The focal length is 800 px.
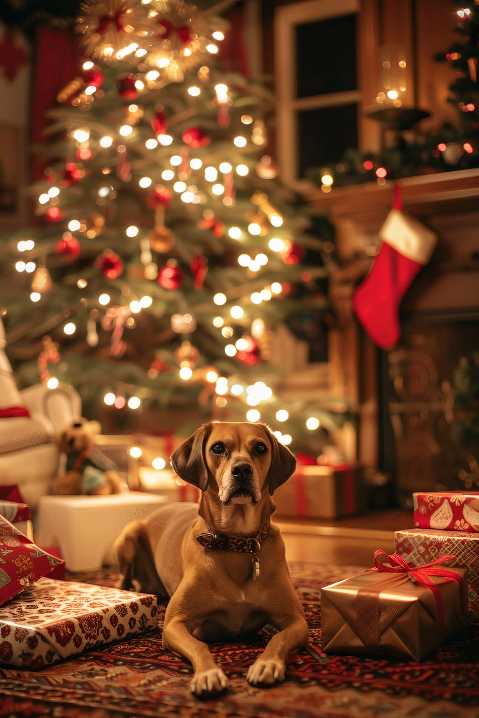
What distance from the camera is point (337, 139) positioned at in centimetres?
532

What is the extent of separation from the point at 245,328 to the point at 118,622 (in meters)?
3.25

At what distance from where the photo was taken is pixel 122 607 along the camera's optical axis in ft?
7.29

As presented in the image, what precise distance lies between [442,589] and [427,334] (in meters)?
2.78

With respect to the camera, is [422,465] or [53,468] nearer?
[53,468]

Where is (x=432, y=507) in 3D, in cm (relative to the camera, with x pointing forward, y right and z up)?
(256, 62, -47)

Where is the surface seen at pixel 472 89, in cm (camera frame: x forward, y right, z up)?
(396, 115, 133)

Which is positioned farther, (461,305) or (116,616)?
(461,305)

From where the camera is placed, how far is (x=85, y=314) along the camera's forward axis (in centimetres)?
465

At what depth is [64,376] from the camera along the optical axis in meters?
4.59

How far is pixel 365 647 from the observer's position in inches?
79.9

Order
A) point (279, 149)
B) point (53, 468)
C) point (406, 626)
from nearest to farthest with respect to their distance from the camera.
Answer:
point (406, 626)
point (53, 468)
point (279, 149)

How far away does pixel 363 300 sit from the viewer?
177 inches

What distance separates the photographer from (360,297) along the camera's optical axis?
4.50m

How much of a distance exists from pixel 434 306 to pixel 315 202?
0.90 metres

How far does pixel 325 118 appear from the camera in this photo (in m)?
5.39

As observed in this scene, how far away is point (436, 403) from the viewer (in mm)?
4641

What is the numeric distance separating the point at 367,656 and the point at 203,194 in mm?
3121

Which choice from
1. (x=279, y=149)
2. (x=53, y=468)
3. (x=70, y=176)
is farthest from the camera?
(x=279, y=149)

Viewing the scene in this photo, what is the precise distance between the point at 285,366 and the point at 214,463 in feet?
10.6

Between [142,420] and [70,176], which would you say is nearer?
[70,176]

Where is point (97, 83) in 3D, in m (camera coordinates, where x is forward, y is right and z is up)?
(4.12, -0.73, 1.42)

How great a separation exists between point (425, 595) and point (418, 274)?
9.52 ft
